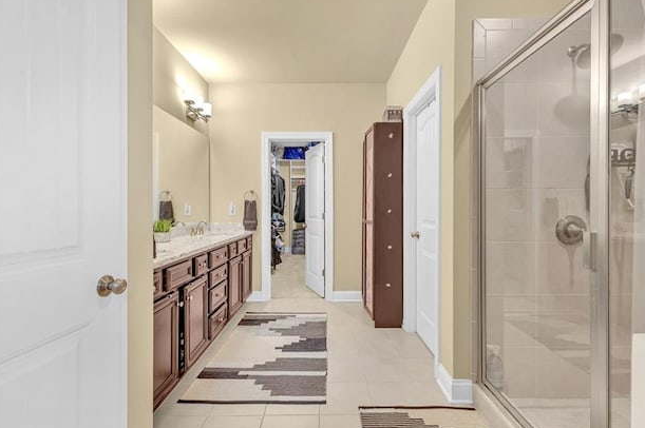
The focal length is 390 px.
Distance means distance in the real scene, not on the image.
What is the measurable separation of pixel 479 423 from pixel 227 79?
4176 millimetres

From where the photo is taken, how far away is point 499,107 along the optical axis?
6.96ft

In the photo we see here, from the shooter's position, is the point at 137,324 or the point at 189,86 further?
the point at 189,86

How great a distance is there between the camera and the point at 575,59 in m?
1.62

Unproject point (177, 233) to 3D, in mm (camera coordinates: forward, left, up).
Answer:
(3771, 1412, -190)

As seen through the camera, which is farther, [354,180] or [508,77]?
[354,180]

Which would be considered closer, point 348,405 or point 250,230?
point 348,405

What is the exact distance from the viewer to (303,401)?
229 cm

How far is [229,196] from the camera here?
473 cm

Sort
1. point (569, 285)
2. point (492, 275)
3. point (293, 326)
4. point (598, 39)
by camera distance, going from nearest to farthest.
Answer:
point (598, 39), point (569, 285), point (492, 275), point (293, 326)

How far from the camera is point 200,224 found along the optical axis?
14.1 feet

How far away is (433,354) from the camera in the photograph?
300 cm

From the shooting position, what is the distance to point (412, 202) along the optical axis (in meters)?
3.55

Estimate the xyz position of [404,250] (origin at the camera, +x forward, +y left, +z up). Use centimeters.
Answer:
(362, -77, -34)

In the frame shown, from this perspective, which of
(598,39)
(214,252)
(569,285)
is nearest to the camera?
(598,39)

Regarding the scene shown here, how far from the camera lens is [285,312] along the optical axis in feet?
13.8

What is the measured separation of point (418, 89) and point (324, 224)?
213 cm

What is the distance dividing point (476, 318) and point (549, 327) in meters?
0.40

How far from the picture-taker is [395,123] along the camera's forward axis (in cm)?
362

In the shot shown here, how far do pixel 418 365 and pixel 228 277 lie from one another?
1.80 meters

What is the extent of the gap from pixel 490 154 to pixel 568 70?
58 centimetres

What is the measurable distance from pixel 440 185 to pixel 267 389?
5.61 feet

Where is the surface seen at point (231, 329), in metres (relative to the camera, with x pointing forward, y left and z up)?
(3.64, 0.85, -1.09)
